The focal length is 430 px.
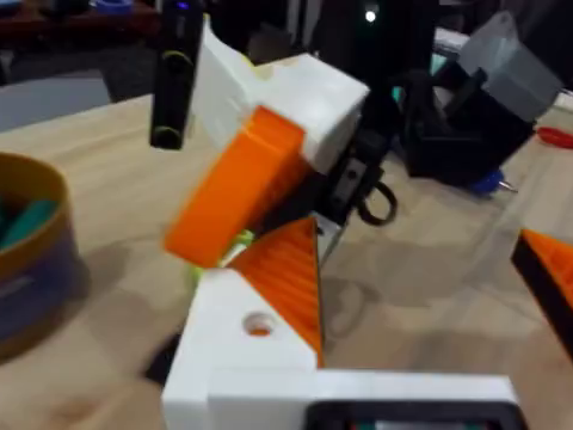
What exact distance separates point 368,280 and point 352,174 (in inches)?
8.34

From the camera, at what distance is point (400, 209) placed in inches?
20.01

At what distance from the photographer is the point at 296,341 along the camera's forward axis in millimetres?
100

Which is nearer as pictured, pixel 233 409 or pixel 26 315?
pixel 233 409

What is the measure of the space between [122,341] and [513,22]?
34.3 cm

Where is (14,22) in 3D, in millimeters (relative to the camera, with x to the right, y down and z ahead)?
(-683, -486, 1147)

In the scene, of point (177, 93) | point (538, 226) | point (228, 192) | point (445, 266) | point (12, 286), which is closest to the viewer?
point (228, 192)

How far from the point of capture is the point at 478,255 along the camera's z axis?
1.487ft

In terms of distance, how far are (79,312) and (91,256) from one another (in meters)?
0.065

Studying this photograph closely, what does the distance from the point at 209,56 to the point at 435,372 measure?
0.281 metres

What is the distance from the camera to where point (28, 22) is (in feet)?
3.823

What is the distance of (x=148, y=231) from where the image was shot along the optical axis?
43.1cm

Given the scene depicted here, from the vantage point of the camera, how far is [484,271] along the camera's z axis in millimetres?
431

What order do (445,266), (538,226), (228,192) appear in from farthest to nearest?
(538,226) > (445,266) > (228,192)

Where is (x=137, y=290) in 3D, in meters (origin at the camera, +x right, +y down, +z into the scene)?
(-0.123, 0.063, 0.370)

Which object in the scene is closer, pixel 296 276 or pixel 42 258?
pixel 296 276

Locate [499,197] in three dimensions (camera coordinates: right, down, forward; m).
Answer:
(0.279, -0.023, 0.552)

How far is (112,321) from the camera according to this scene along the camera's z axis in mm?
342

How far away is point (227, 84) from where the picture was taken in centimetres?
27.1

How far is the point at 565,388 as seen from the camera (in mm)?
327

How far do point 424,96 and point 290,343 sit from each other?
0.211 metres

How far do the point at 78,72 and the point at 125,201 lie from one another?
1.161 meters

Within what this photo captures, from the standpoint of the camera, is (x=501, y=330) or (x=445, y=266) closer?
(x=501, y=330)
